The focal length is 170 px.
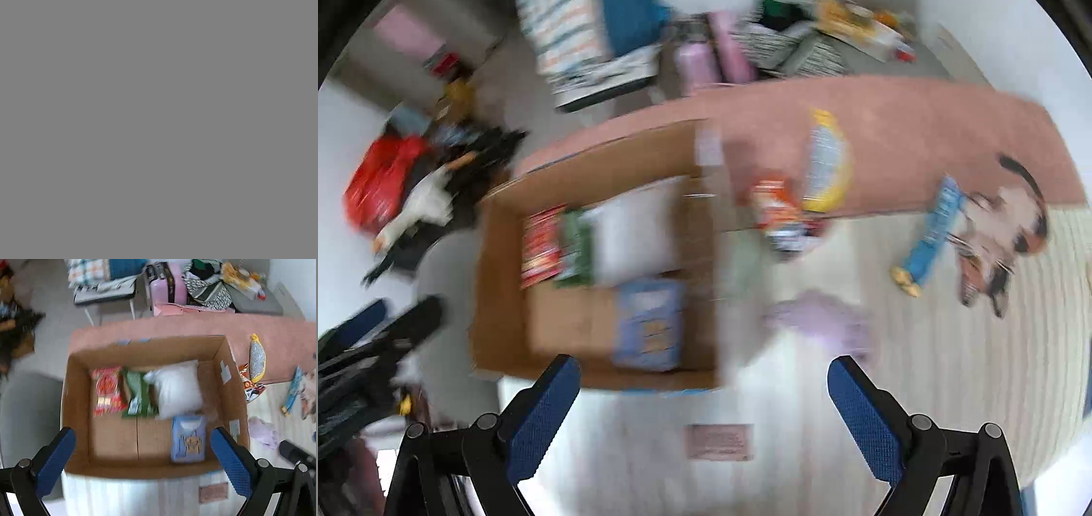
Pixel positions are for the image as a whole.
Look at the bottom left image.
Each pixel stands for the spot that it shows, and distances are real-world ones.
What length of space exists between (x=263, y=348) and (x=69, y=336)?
150.6cm

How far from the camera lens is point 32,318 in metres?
1.247

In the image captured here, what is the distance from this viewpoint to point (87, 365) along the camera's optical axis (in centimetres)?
38.5

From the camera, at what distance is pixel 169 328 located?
1.488 feet

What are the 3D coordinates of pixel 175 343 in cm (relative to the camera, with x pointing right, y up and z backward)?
(3.9, 9.3, -33.9)

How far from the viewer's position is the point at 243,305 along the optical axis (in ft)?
2.756

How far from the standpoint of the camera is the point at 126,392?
0.382m

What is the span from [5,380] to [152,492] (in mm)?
1919

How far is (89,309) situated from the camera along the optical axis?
4.602 ft

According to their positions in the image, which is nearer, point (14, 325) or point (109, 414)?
point (109, 414)

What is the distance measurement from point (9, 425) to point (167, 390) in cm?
40.5

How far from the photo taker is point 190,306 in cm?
94.7

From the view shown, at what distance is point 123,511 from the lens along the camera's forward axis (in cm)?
32.0

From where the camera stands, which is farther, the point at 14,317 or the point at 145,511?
the point at 14,317

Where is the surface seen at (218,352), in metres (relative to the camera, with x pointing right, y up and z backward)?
(0.146, 0.082, -0.368)

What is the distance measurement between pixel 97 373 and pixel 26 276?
348.1cm

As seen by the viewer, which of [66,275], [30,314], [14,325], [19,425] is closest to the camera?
[19,425]

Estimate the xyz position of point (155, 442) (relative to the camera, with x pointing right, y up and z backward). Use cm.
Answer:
(-0.4, -12.9, -36.9)

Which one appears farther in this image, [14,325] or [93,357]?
[14,325]

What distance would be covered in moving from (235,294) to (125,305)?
3.264 ft

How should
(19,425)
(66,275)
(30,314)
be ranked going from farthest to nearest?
(66,275) > (30,314) > (19,425)

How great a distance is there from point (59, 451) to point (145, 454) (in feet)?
1.004

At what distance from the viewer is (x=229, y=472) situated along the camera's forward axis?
84 mm
